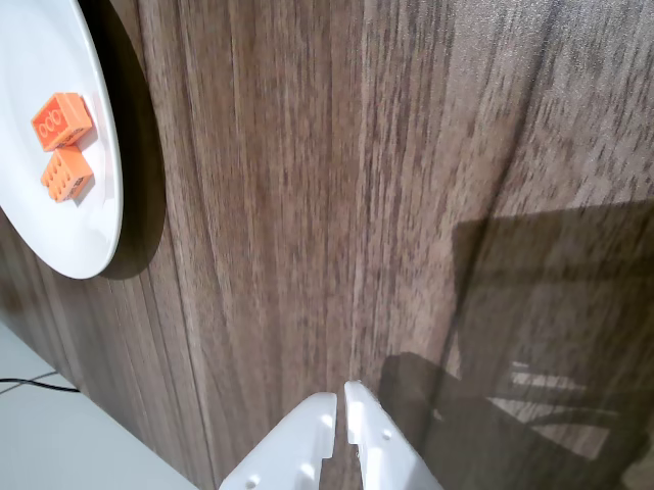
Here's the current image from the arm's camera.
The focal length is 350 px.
1. Give the 3D distance separating the surface at x=484, y=402 and the plate at x=51, y=226.
28.1 centimeters
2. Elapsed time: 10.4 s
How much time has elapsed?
10.4 seconds have elapsed.
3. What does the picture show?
A white gripper is above a brown wood-grain table, with two orange toy bricks on a white plate at the upper left.
4. farther from camera: the surface at x=535, y=168 than the lego block at x=67, y=174? Write 1 for yes and 0 for no.
0
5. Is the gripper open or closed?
The gripper looks closed or nearly closed, with only a thin gap between its fingertips.
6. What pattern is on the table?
Brown wood grain
